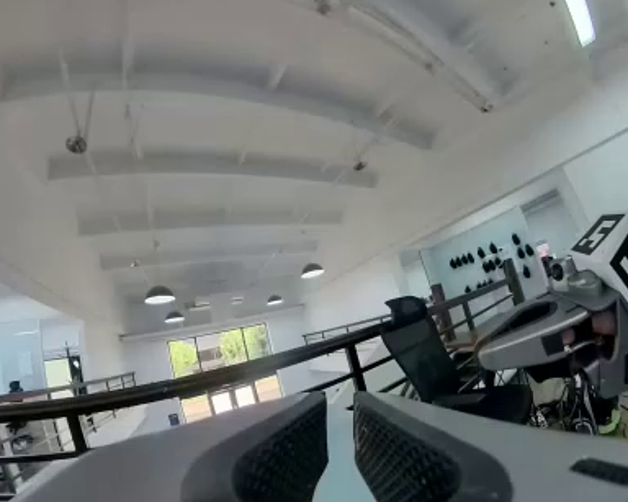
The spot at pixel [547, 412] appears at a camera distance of 1.05 m.
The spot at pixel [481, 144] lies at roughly 3.23 m from the camera.
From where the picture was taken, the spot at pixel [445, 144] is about 3.74 m away.
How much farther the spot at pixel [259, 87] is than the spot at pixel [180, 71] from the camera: 0.41 m.
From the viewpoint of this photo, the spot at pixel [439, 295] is 3.84 m away.
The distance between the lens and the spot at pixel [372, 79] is 2.72 m.
